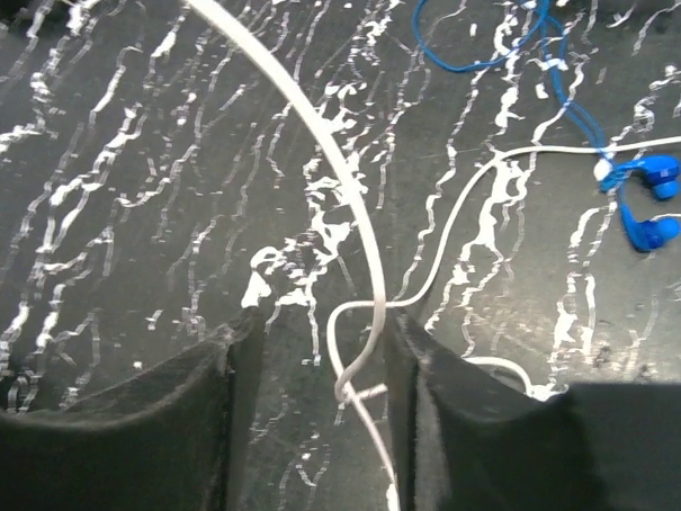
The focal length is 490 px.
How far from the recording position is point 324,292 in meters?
0.326

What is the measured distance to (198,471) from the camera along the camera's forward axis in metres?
0.076

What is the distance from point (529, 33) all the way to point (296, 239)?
21.1cm

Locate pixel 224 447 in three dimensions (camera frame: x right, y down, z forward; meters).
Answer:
(-0.022, 0.037, 0.094)

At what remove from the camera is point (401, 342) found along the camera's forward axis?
0.115m

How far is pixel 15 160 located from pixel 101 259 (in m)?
0.160

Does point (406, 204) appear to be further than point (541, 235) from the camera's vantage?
Yes

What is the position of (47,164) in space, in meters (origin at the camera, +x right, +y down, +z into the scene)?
(-0.266, -0.082, 0.443)

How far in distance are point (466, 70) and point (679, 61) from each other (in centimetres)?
12.7

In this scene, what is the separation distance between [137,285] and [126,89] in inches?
7.24

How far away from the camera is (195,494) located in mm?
74

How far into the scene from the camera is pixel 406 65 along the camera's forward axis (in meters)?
0.350

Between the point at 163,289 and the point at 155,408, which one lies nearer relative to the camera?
the point at 155,408

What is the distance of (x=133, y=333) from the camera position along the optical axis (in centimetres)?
36.7

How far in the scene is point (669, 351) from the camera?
25.5 centimetres

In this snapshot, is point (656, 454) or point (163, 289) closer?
point (656, 454)

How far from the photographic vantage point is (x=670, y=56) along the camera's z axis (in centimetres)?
29.3
